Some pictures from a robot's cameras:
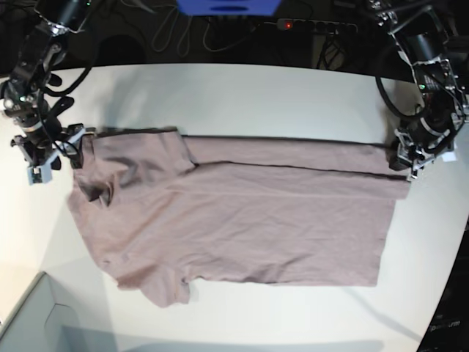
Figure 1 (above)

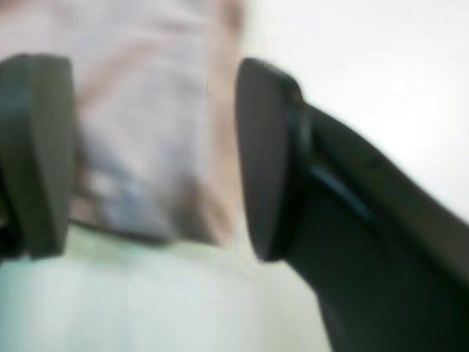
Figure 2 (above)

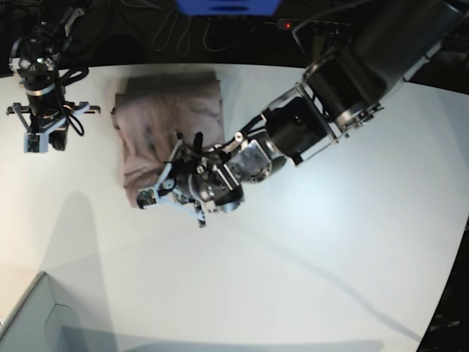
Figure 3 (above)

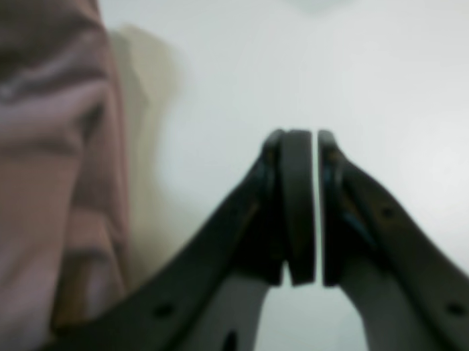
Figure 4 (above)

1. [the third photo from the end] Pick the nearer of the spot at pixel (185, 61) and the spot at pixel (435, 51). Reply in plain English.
Looks like the spot at pixel (185, 61).
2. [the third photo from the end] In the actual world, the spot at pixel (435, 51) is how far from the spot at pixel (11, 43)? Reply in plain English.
Straight line: 17.5 centimetres.
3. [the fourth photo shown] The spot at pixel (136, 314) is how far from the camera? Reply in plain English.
I'd say 6.1 centimetres.
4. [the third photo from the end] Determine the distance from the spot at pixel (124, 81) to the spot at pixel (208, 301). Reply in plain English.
Looks like 9.1 centimetres.
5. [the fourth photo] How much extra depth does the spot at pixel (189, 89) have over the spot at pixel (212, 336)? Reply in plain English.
Around 15.5 centimetres deeper.
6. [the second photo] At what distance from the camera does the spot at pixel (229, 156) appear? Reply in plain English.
About 18.9 centimetres from the camera.
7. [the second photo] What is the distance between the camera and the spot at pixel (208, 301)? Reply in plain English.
Looks like 19.2 centimetres.
